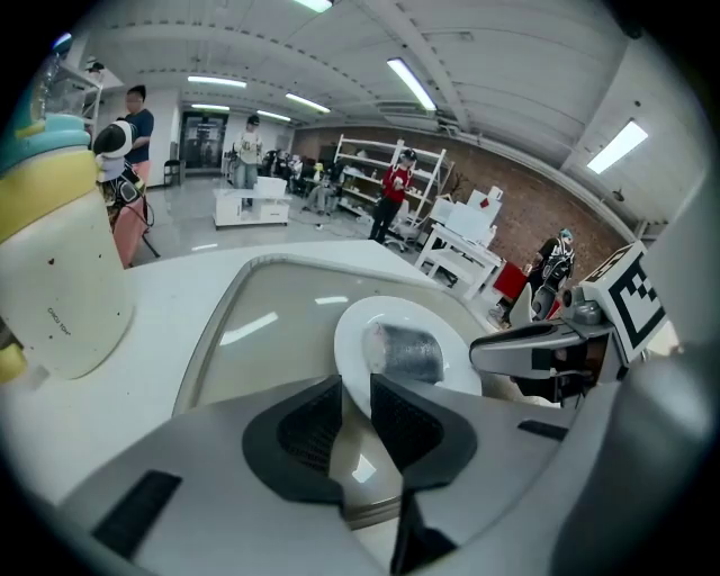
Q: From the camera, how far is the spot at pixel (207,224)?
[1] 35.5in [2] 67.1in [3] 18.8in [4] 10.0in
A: 2
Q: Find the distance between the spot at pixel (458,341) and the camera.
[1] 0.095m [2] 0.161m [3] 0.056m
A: 2
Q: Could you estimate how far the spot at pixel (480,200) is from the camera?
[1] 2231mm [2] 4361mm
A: 1
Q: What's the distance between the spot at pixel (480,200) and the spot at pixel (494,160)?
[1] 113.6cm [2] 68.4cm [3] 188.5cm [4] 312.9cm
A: 1
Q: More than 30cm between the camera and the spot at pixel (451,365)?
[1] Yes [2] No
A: 2
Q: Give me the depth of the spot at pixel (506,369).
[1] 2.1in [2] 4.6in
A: 2
